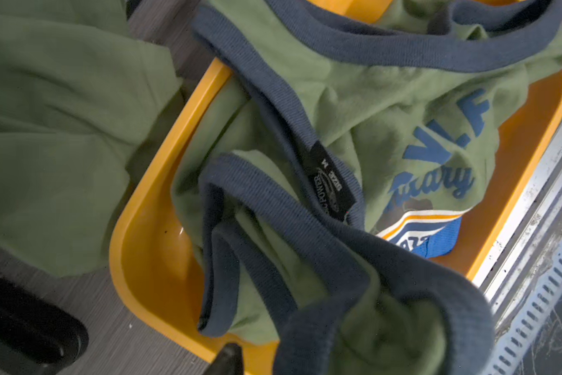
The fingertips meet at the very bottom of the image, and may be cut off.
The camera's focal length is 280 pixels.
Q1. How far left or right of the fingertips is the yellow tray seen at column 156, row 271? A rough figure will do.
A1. Left 12 cm.

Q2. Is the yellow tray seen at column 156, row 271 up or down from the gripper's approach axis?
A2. Down.

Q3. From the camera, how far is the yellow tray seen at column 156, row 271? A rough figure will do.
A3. 22 cm.

